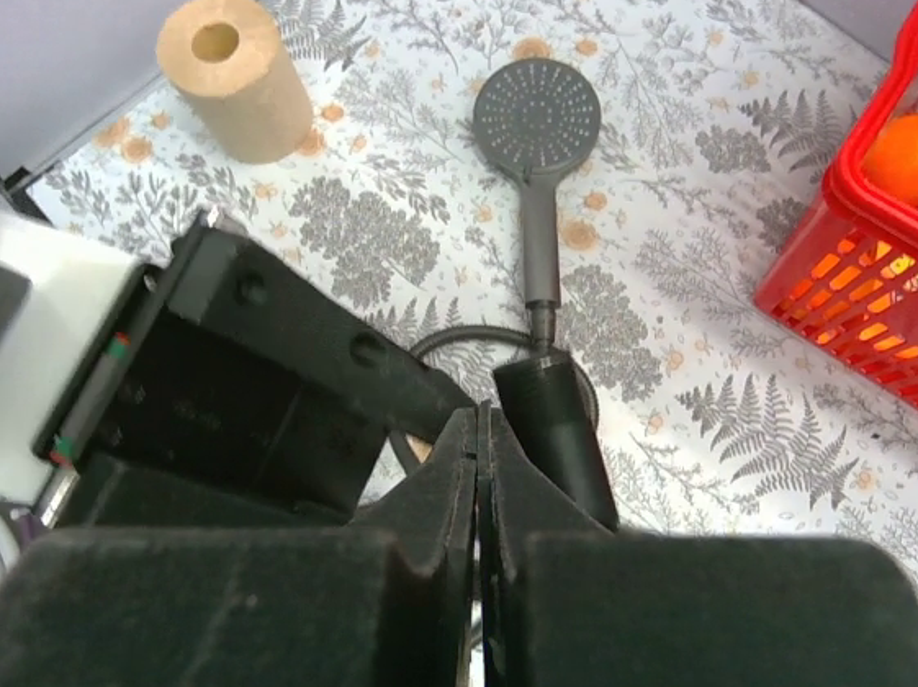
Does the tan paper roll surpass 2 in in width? Yep.
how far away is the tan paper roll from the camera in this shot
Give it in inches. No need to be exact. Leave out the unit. 22
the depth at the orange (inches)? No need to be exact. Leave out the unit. 20
